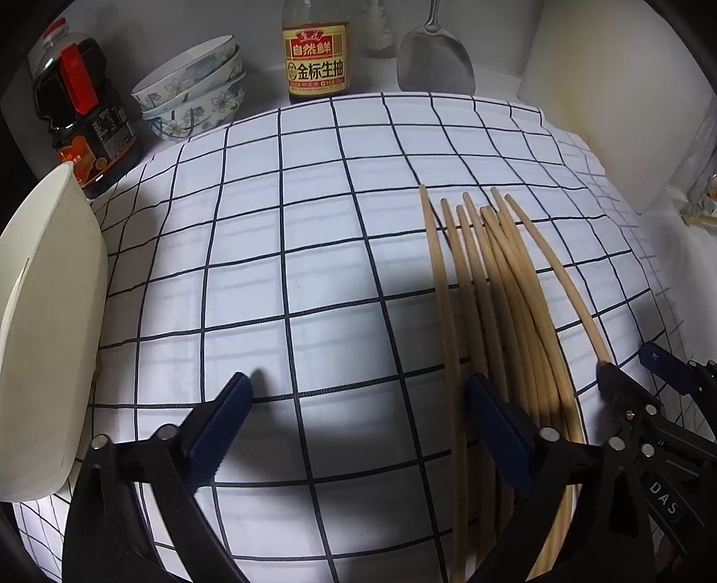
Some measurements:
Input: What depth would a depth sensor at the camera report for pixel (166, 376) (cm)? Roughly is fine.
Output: Roughly 11 cm.
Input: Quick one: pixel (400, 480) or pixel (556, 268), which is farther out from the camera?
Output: Pixel (556, 268).
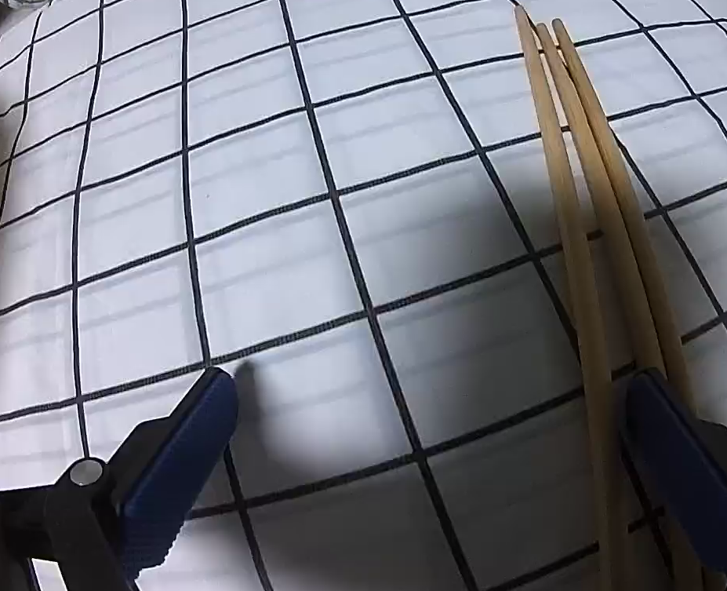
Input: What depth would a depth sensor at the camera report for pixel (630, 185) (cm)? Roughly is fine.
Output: Roughly 13 cm.
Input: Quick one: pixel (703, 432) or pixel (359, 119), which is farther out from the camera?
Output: Pixel (359, 119).
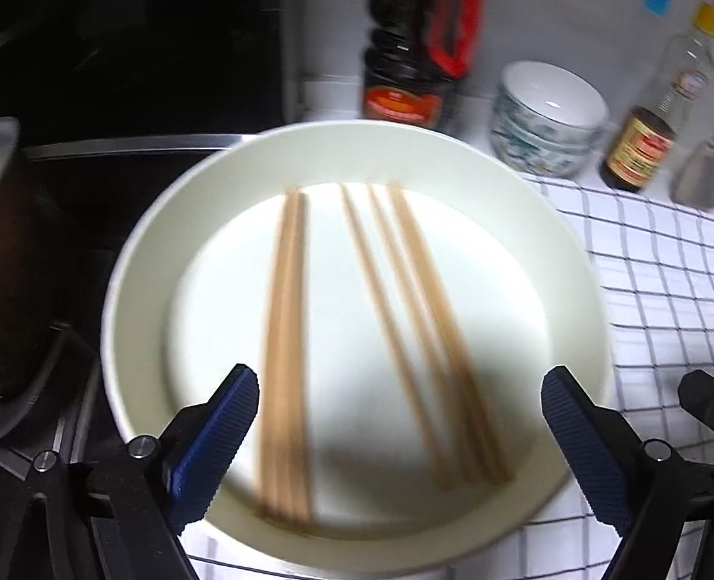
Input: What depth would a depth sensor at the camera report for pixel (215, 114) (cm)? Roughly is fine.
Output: Roughly 36 cm.
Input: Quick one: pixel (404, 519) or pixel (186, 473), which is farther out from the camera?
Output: Pixel (404, 519).
